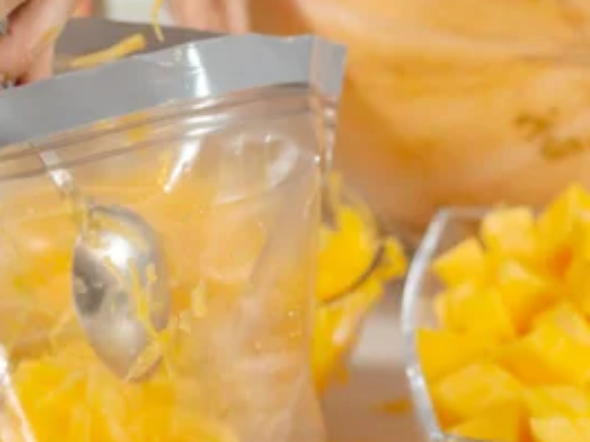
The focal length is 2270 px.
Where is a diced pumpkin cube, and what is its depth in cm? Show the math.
Location: (482, 398)
Edges: (433, 387), (526, 409)
Span in pixels = √((526 - 433)² + (409 - 387)²) = 96 px
Actual span ≈ 3.2 cm
Depth = focal length · actual span / span in pixels = 2270 · 3.2 / 96 = 75.7 cm
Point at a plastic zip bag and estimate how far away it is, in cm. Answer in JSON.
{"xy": [47, 423], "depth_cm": 73.6}
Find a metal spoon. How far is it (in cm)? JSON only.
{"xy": [100, 227], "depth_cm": 73.6}
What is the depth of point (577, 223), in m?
0.834
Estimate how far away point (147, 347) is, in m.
0.736
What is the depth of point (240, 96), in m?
0.736
